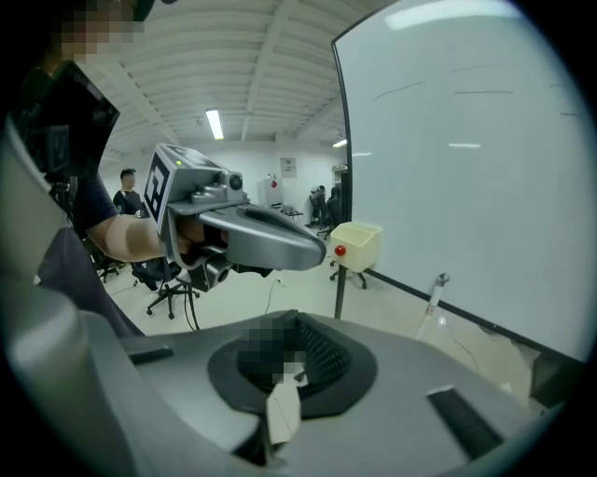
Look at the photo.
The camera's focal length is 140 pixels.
I'd like the distance from the camera to point (221, 129). Measure in m. Round it. Digits only.
2.3

Identify the one closer to the camera: point (419, 243) or point (257, 211).
point (257, 211)

how much behind point (238, 313) is point (242, 113)
Measure in m. Round it. Digits only.
1.0

please estimate depth for point (253, 301)
Measure in m. Round it. Digits only.
1.5

What's the depth of point (354, 273) in this frame (m)? Round it. Digits only.
1.9

